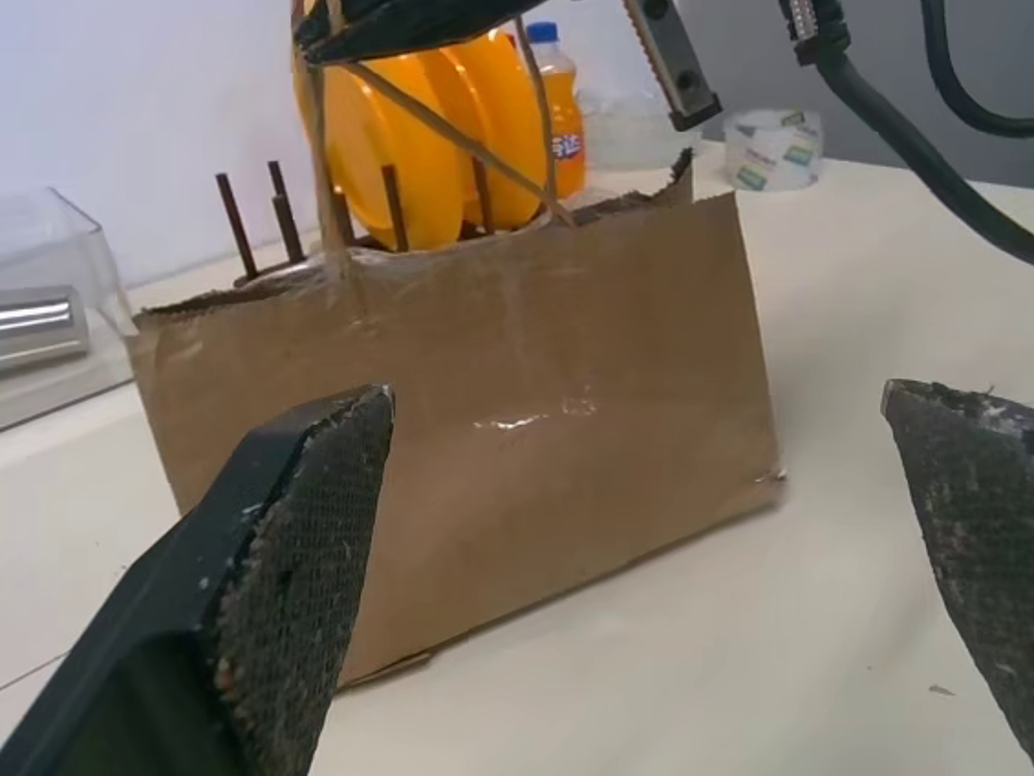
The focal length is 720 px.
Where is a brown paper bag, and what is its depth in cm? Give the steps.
Location: (575, 372)
Endpoints: (425, 255), (526, 605)
Apparent span = sqrt((526 - 425)**2 + (605 - 255)**2) = 364 px
Physical span ~ 12.3 cm
Depth = focal length * physical span / apparent span = 720 * 12.3 / 364 = 24.3 cm
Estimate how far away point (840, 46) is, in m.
0.17
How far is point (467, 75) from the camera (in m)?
0.48
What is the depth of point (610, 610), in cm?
25.1
